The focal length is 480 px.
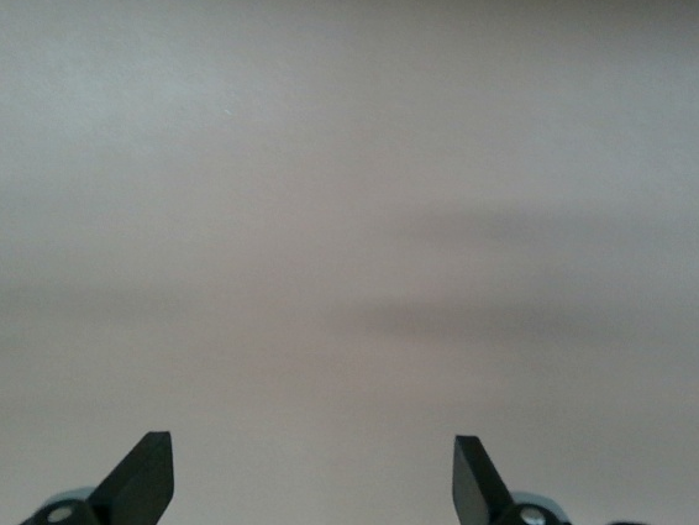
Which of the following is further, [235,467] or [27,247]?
[235,467]

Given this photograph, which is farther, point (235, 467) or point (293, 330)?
point (235, 467)

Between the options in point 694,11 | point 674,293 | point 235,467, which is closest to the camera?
point 694,11

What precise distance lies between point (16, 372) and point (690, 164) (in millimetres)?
684

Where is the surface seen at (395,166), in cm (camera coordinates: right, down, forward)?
(4.2, -8.7, 43.5)

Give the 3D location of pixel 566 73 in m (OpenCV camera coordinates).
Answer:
(0.189, -0.165, 0.417)

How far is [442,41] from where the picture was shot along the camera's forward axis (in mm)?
410

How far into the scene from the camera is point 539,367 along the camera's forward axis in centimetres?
48.6

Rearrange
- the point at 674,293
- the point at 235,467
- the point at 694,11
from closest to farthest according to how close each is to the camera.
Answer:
the point at 694,11, the point at 674,293, the point at 235,467

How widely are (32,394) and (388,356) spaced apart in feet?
1.207

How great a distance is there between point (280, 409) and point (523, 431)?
0.257 m

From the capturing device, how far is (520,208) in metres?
0.446

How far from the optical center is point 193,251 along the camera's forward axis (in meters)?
0.453

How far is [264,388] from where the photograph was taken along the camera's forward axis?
19.22 inches

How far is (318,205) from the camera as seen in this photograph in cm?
44.3

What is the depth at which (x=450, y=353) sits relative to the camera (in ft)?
1.579

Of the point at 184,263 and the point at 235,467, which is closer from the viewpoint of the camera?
the point at 184,263

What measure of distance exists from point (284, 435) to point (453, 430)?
179 mm

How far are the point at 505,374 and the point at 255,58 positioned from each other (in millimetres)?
385

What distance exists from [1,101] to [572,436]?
0.641 m

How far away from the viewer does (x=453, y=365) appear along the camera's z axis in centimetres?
48.4

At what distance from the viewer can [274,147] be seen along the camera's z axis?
16.93 inches

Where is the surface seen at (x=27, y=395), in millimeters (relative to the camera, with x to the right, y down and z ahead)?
(-332, 138, 485)
